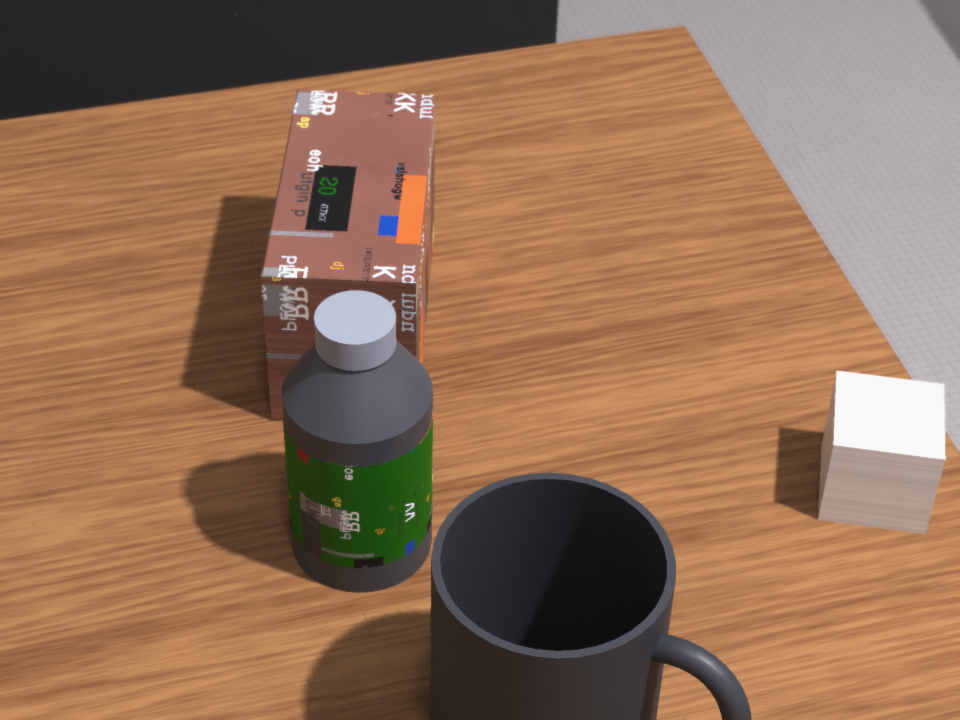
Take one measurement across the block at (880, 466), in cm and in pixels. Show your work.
Real span: about 6.2 cm
Edge pixels: (873, 526), (893, 378)
Span in pixels = sqrt((893 - 873)^2 + (526 - 378)^2) = 149 px
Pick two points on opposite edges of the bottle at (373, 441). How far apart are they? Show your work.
Real span: about 5.6 cm
Edge pixels: (284, 441), (432, 441)
Span in pixels = 432 - 284 = 148 px
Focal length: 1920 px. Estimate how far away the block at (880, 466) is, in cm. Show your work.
Depth = focal length * real span / span in pixels = 1920 * 6.2 / 149 = 79.9 cm
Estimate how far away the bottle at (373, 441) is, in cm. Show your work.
Depth = focal length * real span / span in pixels = 1920 * 5.6 / 148 = 72.6 cm
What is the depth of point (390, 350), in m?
0.70
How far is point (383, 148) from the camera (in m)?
0.84
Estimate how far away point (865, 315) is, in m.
0.89
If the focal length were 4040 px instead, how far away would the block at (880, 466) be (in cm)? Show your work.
Depth = focal length * real span / span in pixels = 4040 * 6.2 / 149 = 168.1 cm
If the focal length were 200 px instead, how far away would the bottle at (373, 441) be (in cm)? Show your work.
Depth = focal length * real span / span in pixels = 200 * 5.6 / 148 = 7.6 cm
